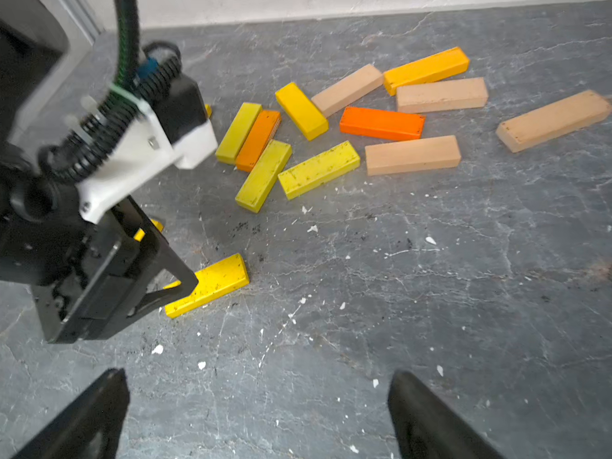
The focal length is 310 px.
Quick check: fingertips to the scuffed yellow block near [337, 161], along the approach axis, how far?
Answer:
The gripper's remaining advance to be level with the scuffed yellow block near [337, 161] is 0.268m.
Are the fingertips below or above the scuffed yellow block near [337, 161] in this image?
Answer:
The fingertips appear below the scuffed yellow block near [337, 161] in the image.
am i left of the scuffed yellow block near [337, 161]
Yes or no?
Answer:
yes
